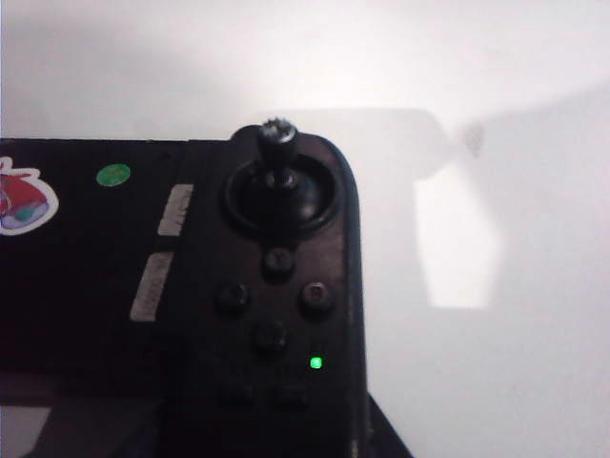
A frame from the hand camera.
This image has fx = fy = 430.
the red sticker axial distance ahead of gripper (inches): 2
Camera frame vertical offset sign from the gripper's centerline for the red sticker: up
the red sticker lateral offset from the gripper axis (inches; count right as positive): -3
